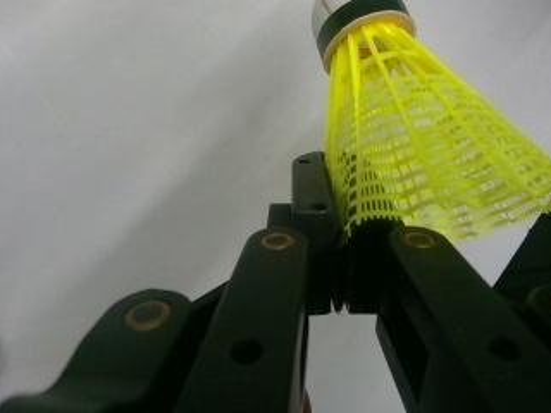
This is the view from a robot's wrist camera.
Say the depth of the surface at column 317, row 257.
about 8.5 cm

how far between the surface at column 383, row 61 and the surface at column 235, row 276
about 6.7 cm

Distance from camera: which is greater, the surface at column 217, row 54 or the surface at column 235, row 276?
the surface at column 217, row 54

